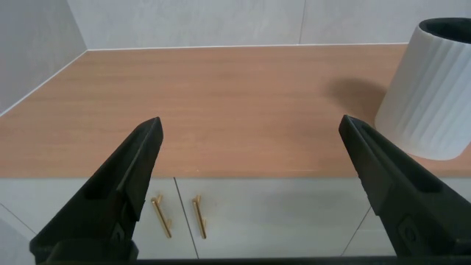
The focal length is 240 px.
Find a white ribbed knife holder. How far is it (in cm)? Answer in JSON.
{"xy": [433, 88], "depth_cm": 36.1}
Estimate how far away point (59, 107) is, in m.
0.58
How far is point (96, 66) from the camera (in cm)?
77.0
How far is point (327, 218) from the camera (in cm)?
53.6
